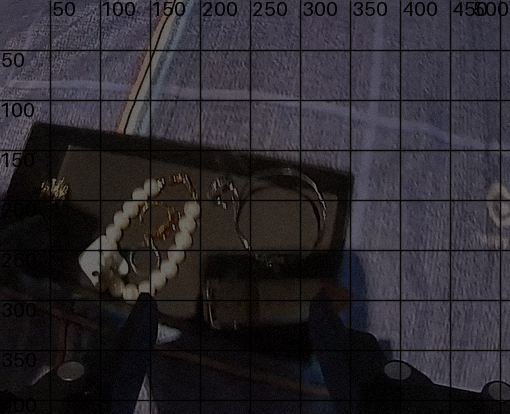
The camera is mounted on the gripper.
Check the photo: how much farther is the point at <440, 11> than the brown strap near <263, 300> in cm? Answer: 8.1 cm.
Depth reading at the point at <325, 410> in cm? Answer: 17.5 cm.
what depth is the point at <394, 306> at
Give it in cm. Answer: 18.8 cm.
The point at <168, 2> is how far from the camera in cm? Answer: 25.5 cm.
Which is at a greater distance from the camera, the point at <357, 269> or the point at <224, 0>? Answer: The point at <224, 0>.
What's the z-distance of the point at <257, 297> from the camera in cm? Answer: 14.2 cm.
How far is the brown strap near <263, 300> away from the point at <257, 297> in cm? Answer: 0.3 cm.
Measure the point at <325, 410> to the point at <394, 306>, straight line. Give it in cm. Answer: 6.9 cm.
